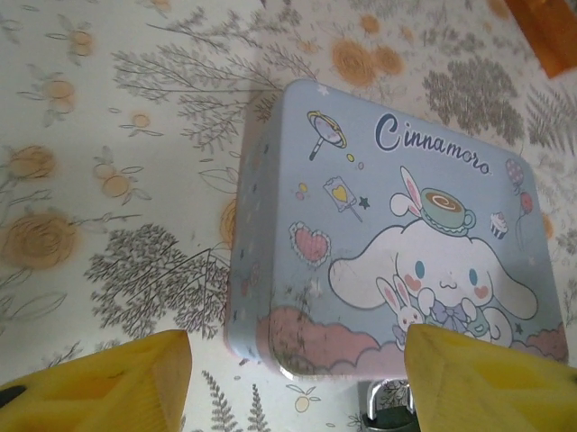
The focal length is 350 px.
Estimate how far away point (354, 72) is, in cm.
28.9
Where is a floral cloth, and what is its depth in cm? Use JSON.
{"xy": [135, 99], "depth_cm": 20.3}
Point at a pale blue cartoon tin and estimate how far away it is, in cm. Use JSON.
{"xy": [383, 220], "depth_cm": 15.8}
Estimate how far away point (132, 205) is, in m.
0.19
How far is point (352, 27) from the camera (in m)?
0.30
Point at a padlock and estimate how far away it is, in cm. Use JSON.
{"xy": [393, 418], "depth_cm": 18.7}
